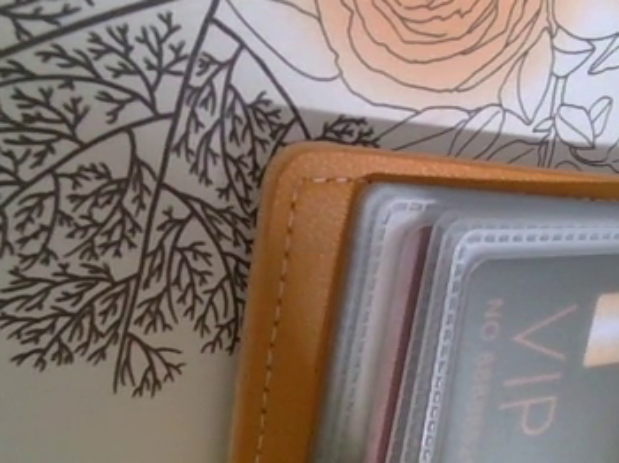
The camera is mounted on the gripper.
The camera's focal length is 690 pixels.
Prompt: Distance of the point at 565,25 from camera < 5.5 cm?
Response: No

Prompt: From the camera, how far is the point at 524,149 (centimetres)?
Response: 9.8 cm

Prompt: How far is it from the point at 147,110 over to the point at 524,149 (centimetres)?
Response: 5.3 cm

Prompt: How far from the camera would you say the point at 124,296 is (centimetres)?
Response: 8.0 cm

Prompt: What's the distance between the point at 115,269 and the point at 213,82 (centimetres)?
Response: 2.4 cm

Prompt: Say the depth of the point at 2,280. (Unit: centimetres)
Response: 7.5 cm

